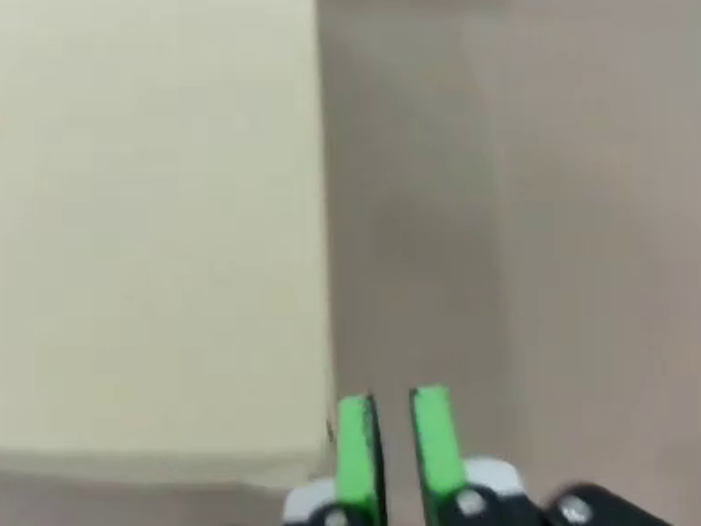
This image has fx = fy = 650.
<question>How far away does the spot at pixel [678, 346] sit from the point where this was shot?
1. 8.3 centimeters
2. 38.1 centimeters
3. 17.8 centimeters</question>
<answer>2. 38.1 centimeters</answer>
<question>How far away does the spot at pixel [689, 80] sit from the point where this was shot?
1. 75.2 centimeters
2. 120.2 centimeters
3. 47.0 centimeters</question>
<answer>3. 47.0 centimeters</answer>
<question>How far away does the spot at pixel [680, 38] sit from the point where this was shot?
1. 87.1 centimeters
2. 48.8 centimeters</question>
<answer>2. 48.8 centimeters</answer>
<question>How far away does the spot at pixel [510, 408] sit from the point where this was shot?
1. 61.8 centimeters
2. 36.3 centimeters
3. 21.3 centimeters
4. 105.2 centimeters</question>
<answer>2. 36.3 centimeters</answer>
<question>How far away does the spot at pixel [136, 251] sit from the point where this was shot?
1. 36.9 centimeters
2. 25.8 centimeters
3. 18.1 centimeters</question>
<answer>2. 25.8 centimeters</answer>
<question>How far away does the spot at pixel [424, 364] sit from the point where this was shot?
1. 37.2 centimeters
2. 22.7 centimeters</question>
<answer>1. 37.2 centimeters</answer>
